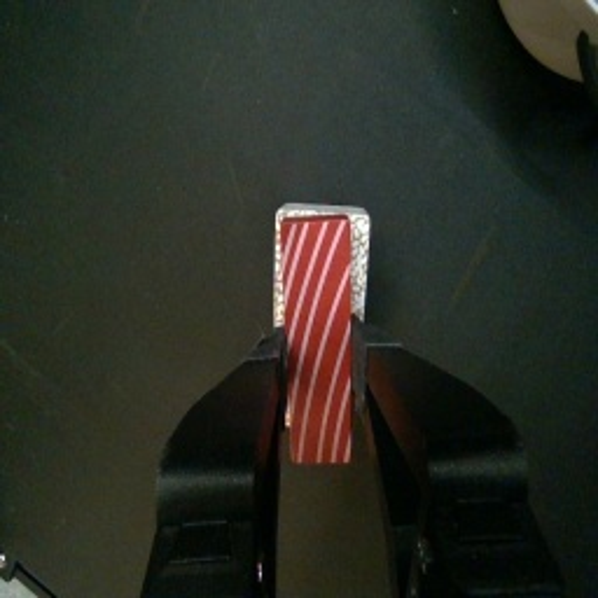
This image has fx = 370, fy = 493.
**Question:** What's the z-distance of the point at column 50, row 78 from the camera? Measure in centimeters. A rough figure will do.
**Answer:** 19 cm.

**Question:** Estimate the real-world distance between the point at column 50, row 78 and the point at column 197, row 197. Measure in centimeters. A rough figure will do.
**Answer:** 9 cm.

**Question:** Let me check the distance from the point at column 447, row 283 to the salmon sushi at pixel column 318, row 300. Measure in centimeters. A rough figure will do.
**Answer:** 7 cm.

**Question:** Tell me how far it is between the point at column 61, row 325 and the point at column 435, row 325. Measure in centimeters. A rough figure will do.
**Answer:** 20 cm.

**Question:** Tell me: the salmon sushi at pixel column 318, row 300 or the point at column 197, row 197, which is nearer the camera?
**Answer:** The salmon sushi at pixel column 318, row 300.

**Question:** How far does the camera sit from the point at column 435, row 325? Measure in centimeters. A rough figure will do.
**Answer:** 17 cm.

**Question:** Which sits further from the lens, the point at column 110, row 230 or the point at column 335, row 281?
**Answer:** The point at column 110, row 230.

